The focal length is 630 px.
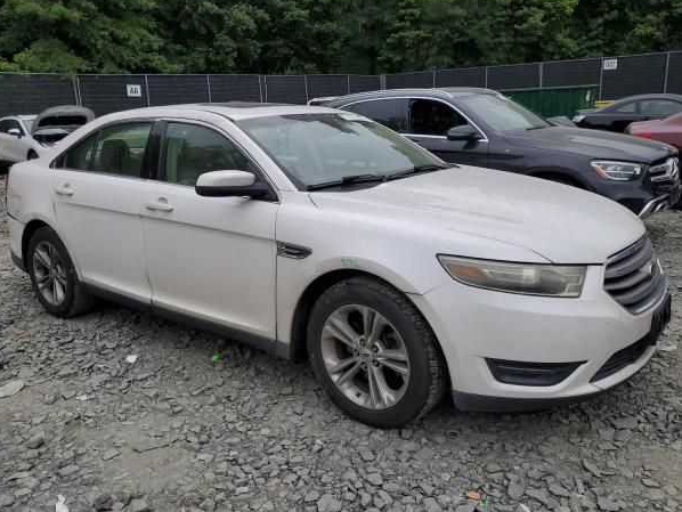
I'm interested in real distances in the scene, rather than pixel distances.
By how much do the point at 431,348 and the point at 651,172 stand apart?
4.25 meters

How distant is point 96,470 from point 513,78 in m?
24.0

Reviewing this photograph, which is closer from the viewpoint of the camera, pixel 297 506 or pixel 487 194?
pixel 297 506

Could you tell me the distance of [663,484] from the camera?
2.67m

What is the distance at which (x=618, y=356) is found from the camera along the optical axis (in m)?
2.81

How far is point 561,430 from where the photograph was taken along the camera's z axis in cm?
309

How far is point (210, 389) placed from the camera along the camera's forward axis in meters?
3.68

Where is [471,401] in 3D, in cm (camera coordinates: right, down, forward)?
(58, 65, 277)

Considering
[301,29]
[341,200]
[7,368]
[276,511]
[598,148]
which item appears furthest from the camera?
[301,29]

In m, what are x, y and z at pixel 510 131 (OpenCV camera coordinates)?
(1.79, -1.32, 6.65)

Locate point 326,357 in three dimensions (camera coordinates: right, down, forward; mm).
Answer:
(-73, 518, 3200)

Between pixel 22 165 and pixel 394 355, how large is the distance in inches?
144

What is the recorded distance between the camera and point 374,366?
305 centimetres

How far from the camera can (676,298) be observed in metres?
4.83

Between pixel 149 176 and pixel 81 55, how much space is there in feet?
66.3

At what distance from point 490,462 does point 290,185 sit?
170cm

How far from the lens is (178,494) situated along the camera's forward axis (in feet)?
8.96

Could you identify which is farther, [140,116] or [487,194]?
[140,116]

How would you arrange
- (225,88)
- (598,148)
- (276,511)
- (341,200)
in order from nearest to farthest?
(276,511) < (341,200) < (598,148) < (225,88)

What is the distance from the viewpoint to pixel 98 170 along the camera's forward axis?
437 cm

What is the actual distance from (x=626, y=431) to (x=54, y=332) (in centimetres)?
384

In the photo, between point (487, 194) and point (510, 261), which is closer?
point (510, 261)

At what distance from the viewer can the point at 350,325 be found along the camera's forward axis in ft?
10.3
